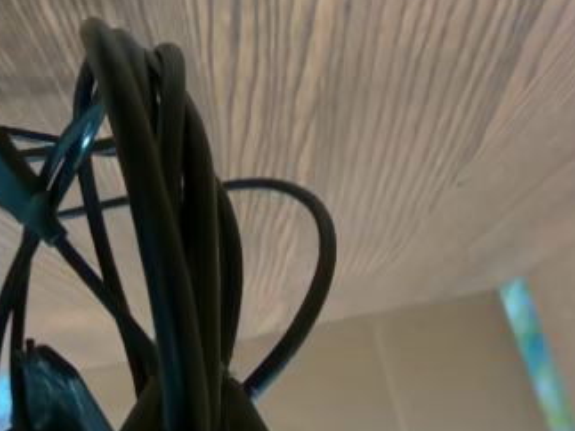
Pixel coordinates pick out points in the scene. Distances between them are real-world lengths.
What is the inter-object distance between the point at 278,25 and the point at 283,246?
0.996 ft

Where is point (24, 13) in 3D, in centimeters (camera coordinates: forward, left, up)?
(18.9, 9.2, 7.1)

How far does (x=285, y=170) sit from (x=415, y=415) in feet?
2.27

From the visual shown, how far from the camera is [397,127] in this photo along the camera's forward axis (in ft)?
1.14

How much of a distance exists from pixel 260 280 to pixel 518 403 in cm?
55.3

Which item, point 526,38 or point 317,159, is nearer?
point 526,38

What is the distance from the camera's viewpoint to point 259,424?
0.07 meters

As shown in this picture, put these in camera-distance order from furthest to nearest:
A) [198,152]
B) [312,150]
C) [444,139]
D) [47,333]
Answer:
[47,333]
[444,139]
[312,150]
[198,152]

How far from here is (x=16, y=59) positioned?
209mm

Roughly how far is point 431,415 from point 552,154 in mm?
605

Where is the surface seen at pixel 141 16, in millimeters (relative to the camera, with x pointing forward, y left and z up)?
(207, 54, 74)

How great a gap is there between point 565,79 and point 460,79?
6.8 cm

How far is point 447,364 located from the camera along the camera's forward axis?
96.8cm

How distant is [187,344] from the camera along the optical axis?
7.3cm

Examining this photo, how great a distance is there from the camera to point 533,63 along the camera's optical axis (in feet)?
1.03

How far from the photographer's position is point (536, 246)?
0.74 meters

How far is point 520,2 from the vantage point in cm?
26.0

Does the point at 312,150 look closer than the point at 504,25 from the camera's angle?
No

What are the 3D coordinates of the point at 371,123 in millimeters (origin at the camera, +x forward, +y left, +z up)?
(333, -45, 52)

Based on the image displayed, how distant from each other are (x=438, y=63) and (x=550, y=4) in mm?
51

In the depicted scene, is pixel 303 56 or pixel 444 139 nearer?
pixel 303 56

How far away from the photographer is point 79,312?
1.917ft

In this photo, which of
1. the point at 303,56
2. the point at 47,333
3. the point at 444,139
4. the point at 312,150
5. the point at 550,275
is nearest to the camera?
the point at 303,56
